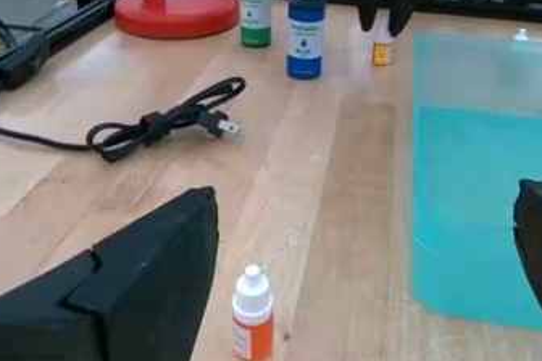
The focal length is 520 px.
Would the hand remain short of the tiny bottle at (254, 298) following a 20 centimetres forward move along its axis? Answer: Nope
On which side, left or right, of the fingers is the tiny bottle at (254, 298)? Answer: Left
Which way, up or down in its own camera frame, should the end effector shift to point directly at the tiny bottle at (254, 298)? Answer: Down
